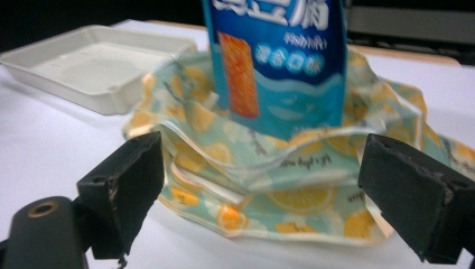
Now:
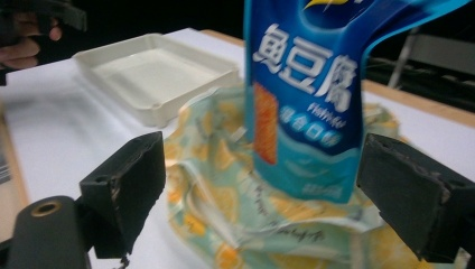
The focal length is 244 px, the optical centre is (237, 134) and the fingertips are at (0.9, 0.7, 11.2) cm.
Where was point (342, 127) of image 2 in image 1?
[325, 48]
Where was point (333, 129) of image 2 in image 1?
[316, 53]
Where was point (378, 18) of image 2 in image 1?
out of view
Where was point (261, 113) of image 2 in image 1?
[234, 65]
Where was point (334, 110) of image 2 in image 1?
[315, 30]
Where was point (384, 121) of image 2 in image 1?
[352, 60]
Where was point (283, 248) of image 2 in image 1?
[292, 181]
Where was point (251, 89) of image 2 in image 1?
[217, 46]
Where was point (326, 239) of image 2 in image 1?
[333, 162]
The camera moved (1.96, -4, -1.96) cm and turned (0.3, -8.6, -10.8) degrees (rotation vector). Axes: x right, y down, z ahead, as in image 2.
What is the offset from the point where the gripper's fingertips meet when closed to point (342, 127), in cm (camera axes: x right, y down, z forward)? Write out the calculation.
Same point in image 1: (325, 48)
Lens distortion: small
Without the rotation = (325, 48) rotated by (-0.3, 8.6, 10.8) degrees = (385, 66)
Parallax in y = 66 - 127 = -61 px
Pixels from centre = 66 - 134 = -68 px
Depth = (focal length × move down - pixels from centre × move ahead) / parallax = (244 × (-4) - (-68) × (-1.96)) / (-61) = (-976 - 133.28) / (-61) = -1109.28 / (-61) = 18.2 cm
Right of the camera = (x - centre x) × depth / focal length = (342 - 237) × 18.2 / 244 = 7.8 cm
Down from the camera = (y - centre y) × depth / focal length = (127 - 134) × 18.2 / 244 = -0.5 cm
From the fingertips = (right, down, depth) - fingertips = (7.8, -0.5, 18.2) - (0.9, 0.7, 11.2) = (6.9, -1.2, 7.0) cm
Between the fingers? no
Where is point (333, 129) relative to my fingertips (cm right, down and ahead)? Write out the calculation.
Same point in image 1: (316, 53)
Lens distortion: small
Without the rotation = (316, 53) rotated by (-0.3, 8.6, 10.8) degrees = (374, 70)
Parallax in y = 70 - 129 = -59 px
Pixels from centre = 70 - 134 = -64 px
Depth = (focal length × move down - pixels from centre × move ahead) / parallax = (244 × (-4) - (-64) × (-1.96)) / (-59) = (-976 - 125.44) / (-59) = -1101.44 / (-59) = 18.7 cm
Right of the camera = (x - centre x) × depth / focal length = (333 - 237) × 18.7 / 244 = 7.4 cm
Down from the camera = (y - centre y) × depth / focal length = (129 - 134) × 18.7 / 244 = -0.4 cm
From the fingertips = (right, down, depth) - fingertips = (7.4, -0.4, 18.7) - (0.9, 0.7, 11.2) = (6.5, -1.1, 7.5) cm
Between the fingers? no
